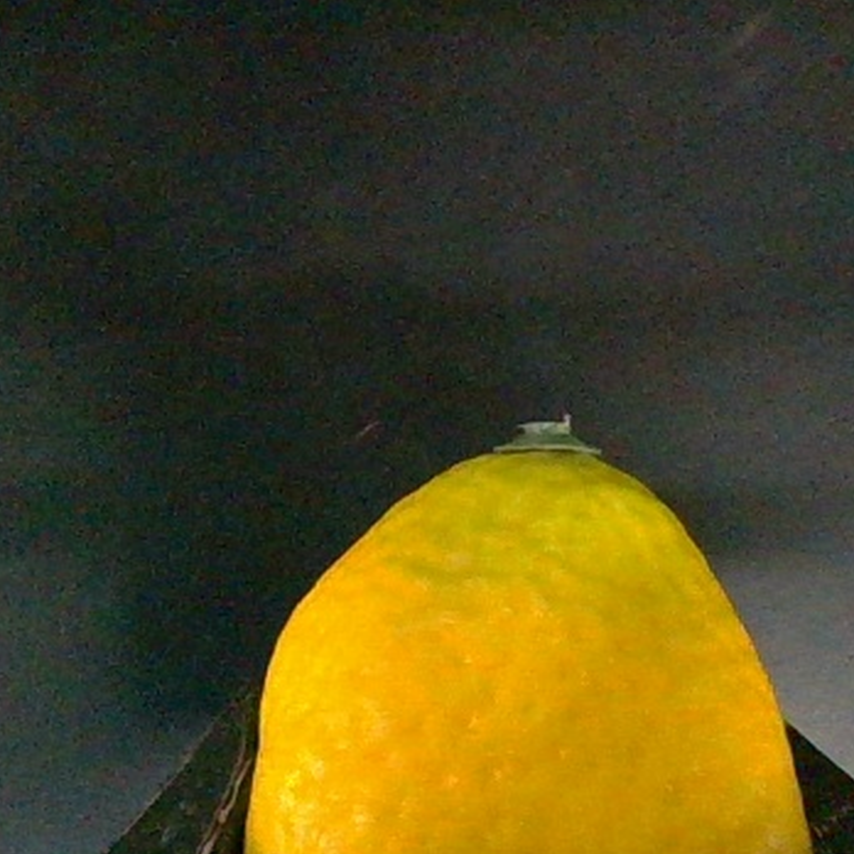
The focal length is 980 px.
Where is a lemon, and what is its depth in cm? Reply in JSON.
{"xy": [531, 842], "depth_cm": 6.7}
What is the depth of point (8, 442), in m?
0.151
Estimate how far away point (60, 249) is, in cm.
15.2
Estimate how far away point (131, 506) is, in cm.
15.0
